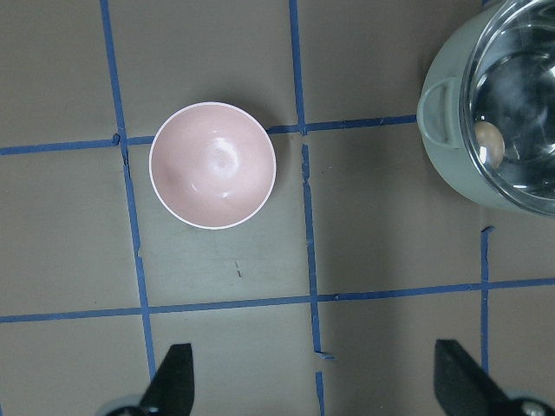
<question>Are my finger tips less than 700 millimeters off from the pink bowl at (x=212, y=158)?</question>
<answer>yes</answer>
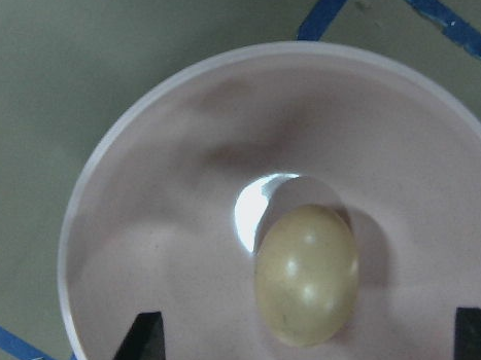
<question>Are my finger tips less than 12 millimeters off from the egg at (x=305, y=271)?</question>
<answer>no</answer>
